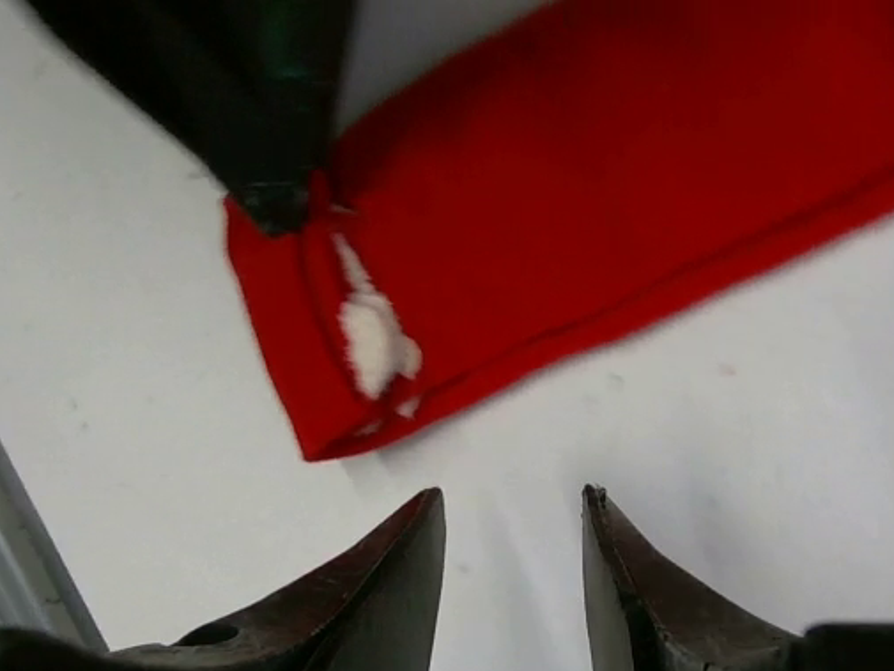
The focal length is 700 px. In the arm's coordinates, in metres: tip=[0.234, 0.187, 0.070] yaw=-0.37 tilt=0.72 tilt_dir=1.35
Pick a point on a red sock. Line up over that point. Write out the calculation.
Red sock: pixel (662, 195)
Going straight down, the gripper lands at: (545, 448)
Gap right in the picture: about 0.032 m
Gap up in the picture: about 0.072 m
Picture right, in the arm's axes = (cos(yaw), sin(yaw)) = (cos(-0.37), sin(-0.37)) = (0.932, -0.362)
Picture up, in the arm's axes = (-sin(yaw), cos(yaw)) = (0.362, 0.932)
Move = gap right * picture right + gap up * picture up = 0.032 * (0.932, -0.362) + 0.072 * (0.362, 0.932) = (0.056, 0.056) m
Goal = tip + move = (0.234, 0.187) + (0.056, 0.056) = (0.290, 0.243) m
Length of the move = sqrt(0.056^2 + 0.056^2) = 0.079 m
Lined up already (within 0.02 m)? 0.079 >= 0.02, so no
